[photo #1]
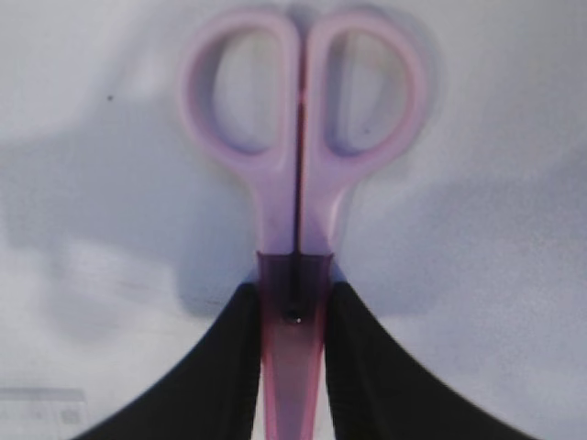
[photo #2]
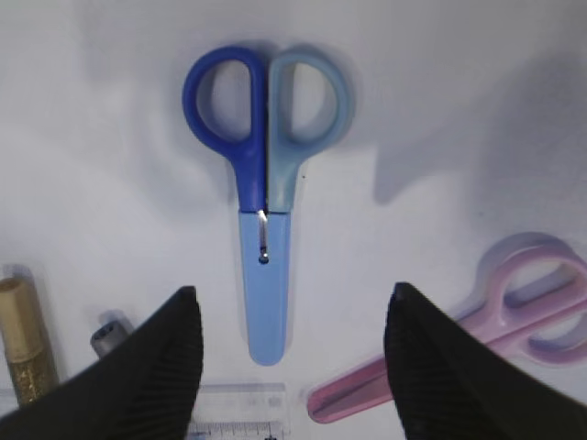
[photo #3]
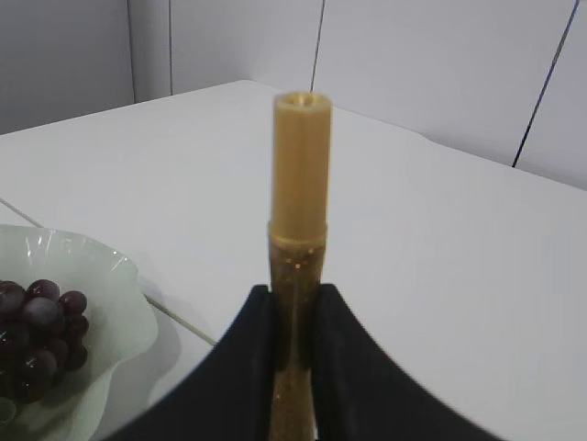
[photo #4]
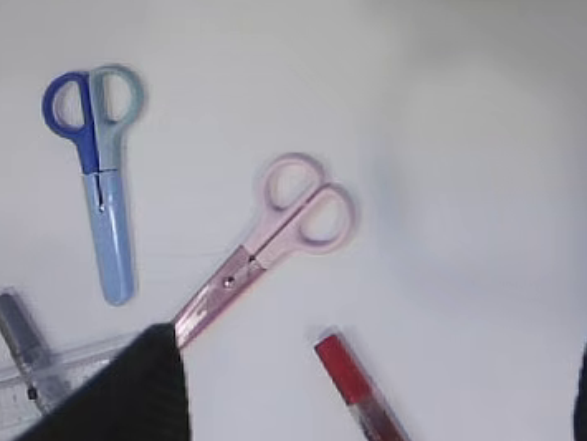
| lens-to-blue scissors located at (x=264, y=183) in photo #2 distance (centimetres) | 15.3 |
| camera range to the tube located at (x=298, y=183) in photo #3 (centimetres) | 9.5 |
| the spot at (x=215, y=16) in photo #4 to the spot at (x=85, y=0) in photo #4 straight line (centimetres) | 7.4 |
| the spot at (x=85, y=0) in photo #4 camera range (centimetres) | 44.4 |
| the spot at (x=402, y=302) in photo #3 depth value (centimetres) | 40.5 |
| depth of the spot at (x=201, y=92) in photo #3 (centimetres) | 88.5 |
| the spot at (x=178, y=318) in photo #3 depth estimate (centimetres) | 36.3 |
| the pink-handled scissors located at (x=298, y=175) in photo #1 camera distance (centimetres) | 10.4 |
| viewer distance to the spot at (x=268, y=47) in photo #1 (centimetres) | 9.4 |
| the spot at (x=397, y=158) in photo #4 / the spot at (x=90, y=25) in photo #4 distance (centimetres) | 18.1 |
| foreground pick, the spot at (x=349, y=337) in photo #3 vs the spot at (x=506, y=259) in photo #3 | spot at (x=349, y=337) in photo #3 |
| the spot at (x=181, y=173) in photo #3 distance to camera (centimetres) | 57.8 |
